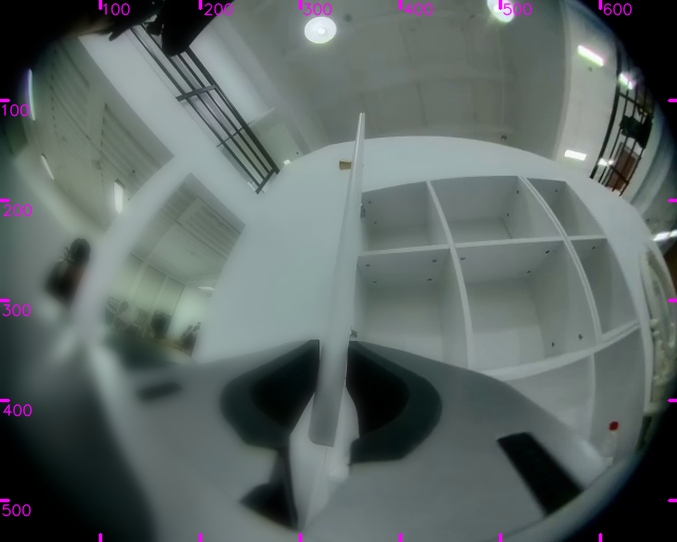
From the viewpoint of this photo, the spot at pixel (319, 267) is 0.84 m away.
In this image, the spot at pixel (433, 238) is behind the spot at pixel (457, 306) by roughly 0.23 m.
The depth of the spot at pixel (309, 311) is 0.72 m.
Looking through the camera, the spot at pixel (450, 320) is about 0.38 m away.
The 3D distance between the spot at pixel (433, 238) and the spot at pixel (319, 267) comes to 0.55 m.
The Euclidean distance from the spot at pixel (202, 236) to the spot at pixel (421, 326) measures 3.12 m.
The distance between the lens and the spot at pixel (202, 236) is 2.20 m.
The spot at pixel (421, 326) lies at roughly 0.50 m from the camera.
